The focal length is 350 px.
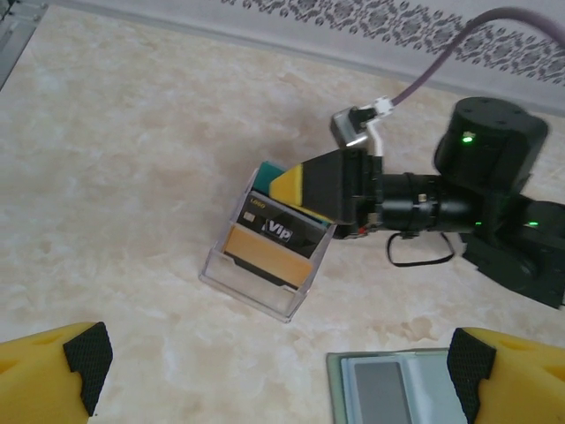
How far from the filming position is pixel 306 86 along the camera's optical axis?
546 millimetres

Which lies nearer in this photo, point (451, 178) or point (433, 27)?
point (451, 178)

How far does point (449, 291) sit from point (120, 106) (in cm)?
47.7

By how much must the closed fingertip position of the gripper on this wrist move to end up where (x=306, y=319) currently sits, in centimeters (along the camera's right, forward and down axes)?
(3.1, 27.5, 7.7)

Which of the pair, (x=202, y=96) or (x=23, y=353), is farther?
(x=202, y=96)

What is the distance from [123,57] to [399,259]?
0.465 m

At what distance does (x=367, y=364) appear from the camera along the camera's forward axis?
0.350 metres

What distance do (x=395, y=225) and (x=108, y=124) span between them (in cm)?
35.7

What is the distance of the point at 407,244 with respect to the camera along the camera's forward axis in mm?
446

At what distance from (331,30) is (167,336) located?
52.7 cm

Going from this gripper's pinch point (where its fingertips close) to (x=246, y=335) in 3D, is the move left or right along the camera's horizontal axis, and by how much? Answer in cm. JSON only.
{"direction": "left", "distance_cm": 3.1}

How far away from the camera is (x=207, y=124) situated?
1.521ft

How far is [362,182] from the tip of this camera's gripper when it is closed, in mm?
212

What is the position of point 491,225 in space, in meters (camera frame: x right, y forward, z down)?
(0.179, 0.287, 0.009)

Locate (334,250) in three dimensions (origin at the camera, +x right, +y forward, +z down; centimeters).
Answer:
(6.9, 41.7, 4.2)

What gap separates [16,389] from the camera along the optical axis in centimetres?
6.3

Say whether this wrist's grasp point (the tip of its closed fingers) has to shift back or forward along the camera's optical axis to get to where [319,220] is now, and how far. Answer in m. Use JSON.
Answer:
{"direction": "forward", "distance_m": 0.225}

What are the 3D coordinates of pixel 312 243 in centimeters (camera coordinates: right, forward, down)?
(3.3, 32.4, 2.6)

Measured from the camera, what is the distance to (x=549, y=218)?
278 mm

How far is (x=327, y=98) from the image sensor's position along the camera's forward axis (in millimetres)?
543

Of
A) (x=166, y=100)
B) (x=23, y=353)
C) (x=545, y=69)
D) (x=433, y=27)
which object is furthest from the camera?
(x=545, y=69)

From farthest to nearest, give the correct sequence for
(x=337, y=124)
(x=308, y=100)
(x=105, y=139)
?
(x=308, y=100)
(x=105, y=139)
(x=337, y=124)

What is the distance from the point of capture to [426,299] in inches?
16.32

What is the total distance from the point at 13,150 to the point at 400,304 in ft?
1.548

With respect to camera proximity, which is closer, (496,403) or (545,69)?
(496,403)

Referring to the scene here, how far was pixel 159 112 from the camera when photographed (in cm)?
45.4

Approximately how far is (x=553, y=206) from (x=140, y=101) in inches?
18.41
